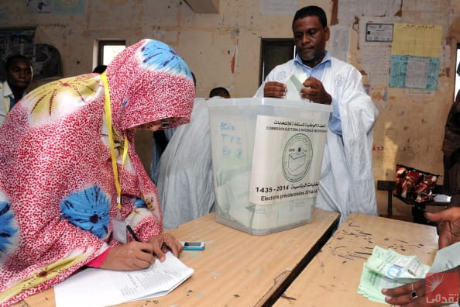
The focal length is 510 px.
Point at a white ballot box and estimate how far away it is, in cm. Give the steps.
Position in the image: (266, 161)
Opposite edges: (259, 234), (272, 99)
Size in the image = √((272 − 259)² + (234 − 99)²) = 136 px
Real size ≈ 46.6 cm
Distance = focal length × real size ÷ size in the image = 510 × 46.6 ÷ 136 = 174.8 cm
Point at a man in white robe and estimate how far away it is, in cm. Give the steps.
Position in the image: (343, 119)
Opposite edges: (301, 8), (365, 213)
Size in the image = √((365 − 301)² + (213 − 8)²) = 215 px
Real size ≈ 97.1 cm
Distance = focal length × real size ÷ size in the image = 510 × 97.1 ÷ 215 = 230.3 cm
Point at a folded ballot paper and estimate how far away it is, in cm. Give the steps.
Position in the image: (296, 87)
Opposite edges: (292, 99), (300, 74)
Size in the image = √((300 − 292)² + (99 − 74)²) = 26 px
Real size ≈ 10.9 cm
Distance = focal length × real size ÷ size in the image = 510 × 10.9 ÷ 26 = 213.8 cm
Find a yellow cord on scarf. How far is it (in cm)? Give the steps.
Position in the image: (111, 143)
Opposite edges: (104, 72), (119, 213)
Size in the image = √((119 − 104)² + (213 − 72)²) = 142 px
Real size ≈ 47.7 cm
Distance = focal length × real size ÷ size in the image = 510 × 47.7 ÷ 142 = 171.3 cm
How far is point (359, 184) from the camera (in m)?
2.256
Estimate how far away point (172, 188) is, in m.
2.980
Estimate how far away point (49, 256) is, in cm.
138.4
